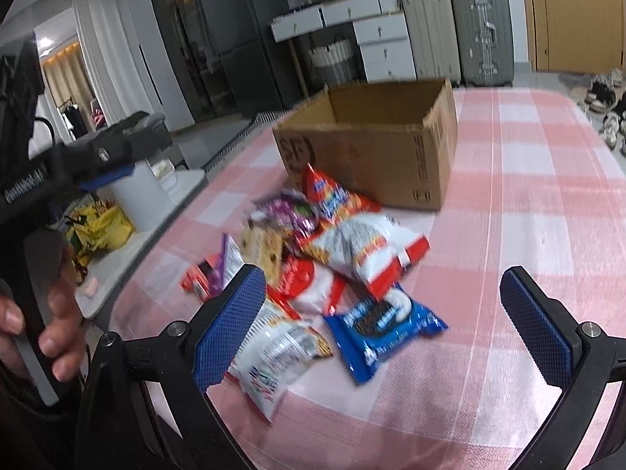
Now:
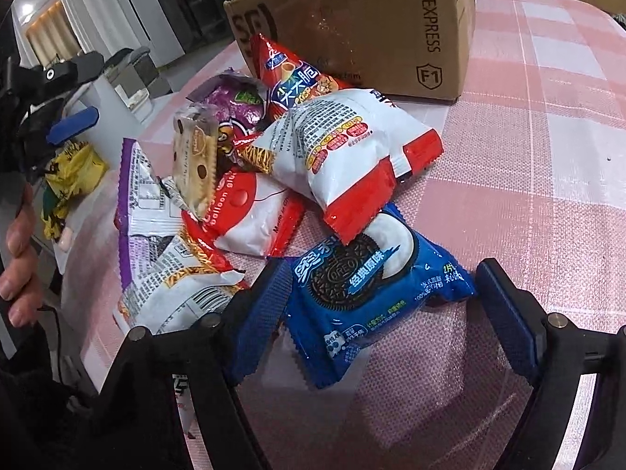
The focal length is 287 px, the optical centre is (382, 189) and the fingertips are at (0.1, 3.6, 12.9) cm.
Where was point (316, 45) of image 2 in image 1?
[344, 170]
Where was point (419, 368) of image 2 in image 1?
[418, 369]
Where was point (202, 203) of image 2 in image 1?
[272, 278]
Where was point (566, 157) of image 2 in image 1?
[511, 244]
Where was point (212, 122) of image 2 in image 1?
[280, 226]
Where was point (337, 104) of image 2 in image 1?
[368, 226]
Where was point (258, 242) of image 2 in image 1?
[319, 303]
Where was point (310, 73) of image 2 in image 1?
[343, 193]
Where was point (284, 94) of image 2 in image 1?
[326, 207]
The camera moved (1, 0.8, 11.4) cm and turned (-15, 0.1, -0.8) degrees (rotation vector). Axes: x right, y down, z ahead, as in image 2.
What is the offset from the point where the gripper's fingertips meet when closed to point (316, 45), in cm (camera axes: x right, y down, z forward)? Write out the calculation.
In image 1: (344, 170)
Lens distortion: too large to triangulate
Estimated depth ≈ 20.6 cm
Right of the camera ≈ -5.3 cm
Down from the camera ≈ -11.5 cm
Offset = (right, down, depth) − fingertips = (-5.3, -11.5, 20.6) − (0.1, 3.6, 12.9) = (-5.4, -15.1, 7.7) cm
Would the fingertips close on that exact spot? no
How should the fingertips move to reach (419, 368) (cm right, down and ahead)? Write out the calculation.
In image 1: (418, 369)
Lens distortion: too large to triangulate
Estimated depth ≈ 10.9 cm
Right of the camera ≈ 1.6 cm
Down from the camera ≈ 8.0 cm
Offset = (right, down, depth) − fingertips = (1.6, 8.0, 10.9) − (0.1, 3.6, 12.9) = (1.5, 4.4, -2.0) cm
Would the fingertips close on that exact spot? no
